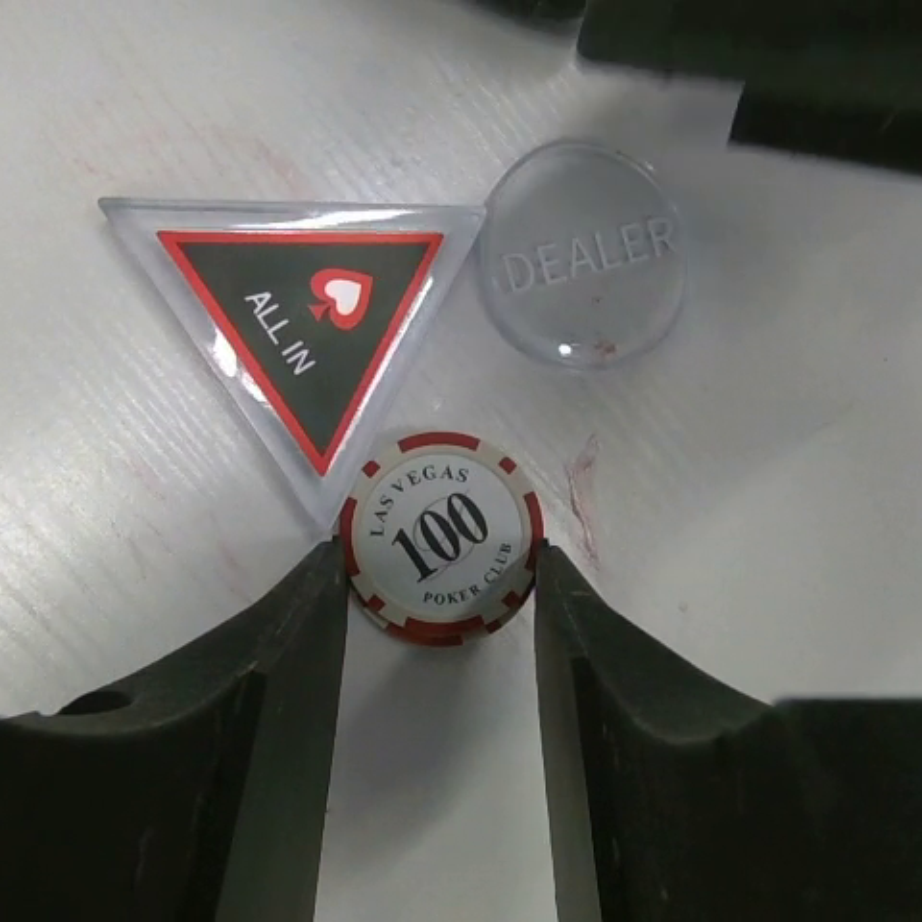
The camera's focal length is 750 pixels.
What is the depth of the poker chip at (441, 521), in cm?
14.9
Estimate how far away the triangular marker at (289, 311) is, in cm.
14.6
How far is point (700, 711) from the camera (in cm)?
7.0
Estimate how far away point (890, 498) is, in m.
0.188
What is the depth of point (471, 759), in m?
0.161
